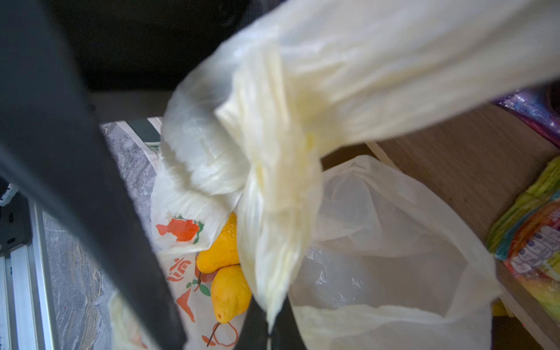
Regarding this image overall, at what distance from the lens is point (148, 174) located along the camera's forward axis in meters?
0.35

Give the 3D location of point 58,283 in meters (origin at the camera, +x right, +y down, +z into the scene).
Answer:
(-0.303, 0.153, 0.285)

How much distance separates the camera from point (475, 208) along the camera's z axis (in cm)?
16.6

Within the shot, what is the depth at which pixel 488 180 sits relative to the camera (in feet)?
0.58

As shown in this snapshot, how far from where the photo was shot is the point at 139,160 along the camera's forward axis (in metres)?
0.36

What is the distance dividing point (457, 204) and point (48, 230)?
1.747ft

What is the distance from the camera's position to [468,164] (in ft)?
0.59

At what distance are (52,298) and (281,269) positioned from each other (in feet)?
1.30

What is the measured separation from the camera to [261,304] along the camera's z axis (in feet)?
0.23

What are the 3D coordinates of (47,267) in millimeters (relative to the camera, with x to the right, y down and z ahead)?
(-326, 135, 292)

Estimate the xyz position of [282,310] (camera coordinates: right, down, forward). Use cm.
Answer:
(0.6, 4.5, 6.8)

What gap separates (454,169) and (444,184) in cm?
2.0

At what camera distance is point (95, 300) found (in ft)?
0.92

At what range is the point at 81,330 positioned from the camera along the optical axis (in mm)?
266

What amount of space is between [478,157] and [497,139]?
3.2 cm

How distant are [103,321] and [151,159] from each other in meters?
0.23

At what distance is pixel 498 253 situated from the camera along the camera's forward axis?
14.3cm
